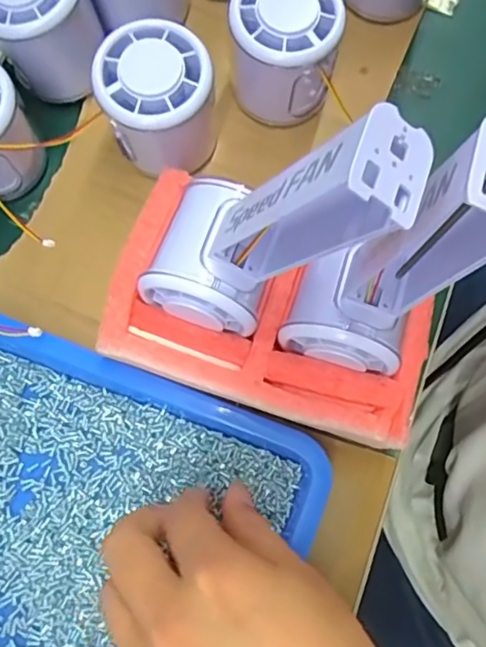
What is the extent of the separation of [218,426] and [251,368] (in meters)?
0.042

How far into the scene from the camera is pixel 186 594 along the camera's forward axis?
202 mm

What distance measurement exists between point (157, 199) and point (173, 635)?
0.188m

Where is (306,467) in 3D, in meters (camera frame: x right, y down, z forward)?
(0.032, 0.072, 0.280)

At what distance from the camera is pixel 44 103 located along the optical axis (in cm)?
34.1

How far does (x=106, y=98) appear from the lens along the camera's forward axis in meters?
0.276

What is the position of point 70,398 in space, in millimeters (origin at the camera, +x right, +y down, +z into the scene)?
(-89, 39, 297)

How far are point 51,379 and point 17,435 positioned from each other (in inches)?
1.29

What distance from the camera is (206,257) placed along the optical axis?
0.244 meters

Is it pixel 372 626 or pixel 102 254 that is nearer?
pixel 102 254

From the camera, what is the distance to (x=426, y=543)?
16.72 inches

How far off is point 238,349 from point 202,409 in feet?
0.121

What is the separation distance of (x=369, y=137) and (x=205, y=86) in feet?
0.446

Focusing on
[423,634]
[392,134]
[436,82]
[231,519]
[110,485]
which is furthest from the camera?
[423,634]

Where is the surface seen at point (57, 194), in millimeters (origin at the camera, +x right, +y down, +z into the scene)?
(-105, -73, 328)

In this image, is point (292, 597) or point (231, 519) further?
point (231, 519)

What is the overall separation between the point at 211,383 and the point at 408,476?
26.4 cm

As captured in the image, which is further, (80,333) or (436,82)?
(436,82)

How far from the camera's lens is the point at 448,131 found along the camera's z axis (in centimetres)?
34.9

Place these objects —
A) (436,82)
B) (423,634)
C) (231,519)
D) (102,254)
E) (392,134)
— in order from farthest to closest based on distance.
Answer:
(423,634), (436,82), (102,254), (231,519), (392,134)

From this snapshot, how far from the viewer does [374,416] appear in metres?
0.261

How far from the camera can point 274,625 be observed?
0.633 ft

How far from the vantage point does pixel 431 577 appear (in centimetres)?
41.6
